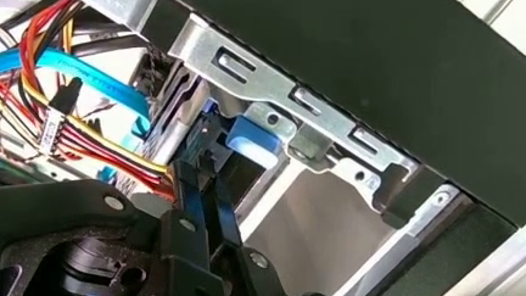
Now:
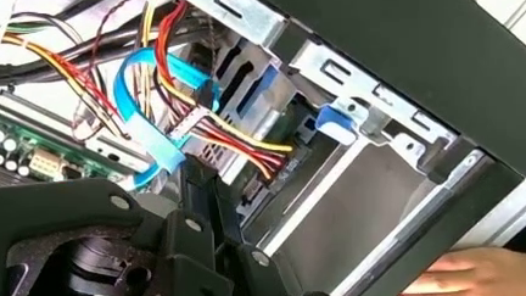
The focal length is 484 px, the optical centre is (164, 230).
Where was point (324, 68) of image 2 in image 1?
[217, 60]
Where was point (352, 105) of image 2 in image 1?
[273, 116]
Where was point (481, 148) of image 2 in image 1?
[452, 182]
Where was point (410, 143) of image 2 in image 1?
[360, 171]
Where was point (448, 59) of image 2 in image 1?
[389, 52]
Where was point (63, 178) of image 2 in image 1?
hidden
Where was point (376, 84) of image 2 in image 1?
[293, 86]
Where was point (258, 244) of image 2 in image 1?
hidden
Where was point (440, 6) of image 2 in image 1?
out of view
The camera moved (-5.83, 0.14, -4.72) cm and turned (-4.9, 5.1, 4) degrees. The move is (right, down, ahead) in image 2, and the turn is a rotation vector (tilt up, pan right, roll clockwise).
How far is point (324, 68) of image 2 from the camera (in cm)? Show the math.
In image 1: (217, 60)
Lens distortion: small
Corrected for the turn = (217, 60) rotated by (4.9, -5.1, -4) degrees = (161, 11)
Disparity in x = 161 - 324 = -163 px
Pixels from centre = 161 - 164 = -3 px
Depth = (focal length × move right - pixels from centre × move ahead) / disparity = (484 × (-5.83) - (-3) × (-4.72)) / (-163) = (-2821.72 - 14.16) / (-163) = -2835.88 / (-163) = 17.4 cm
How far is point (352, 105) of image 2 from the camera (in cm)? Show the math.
In image 1: (273, 116)
Lens distortion: small
Corrected for the turn = (273, 116) rotated by (4.9, -5.1, -4) degrees = (221, 67)
Disparity in x = 221 - 352 = -131 px
Pixels from centre = 221 - 164 = 57 px
Depth = (focal length × move right - pixels from centre × move ahead) / disparity = (484 × (-5.83) - 57 × (-4.72)) / (-131) = (-2821.72 - (-269.04)) / (-131) = -2552.68 / (-131) = 19.5 cm
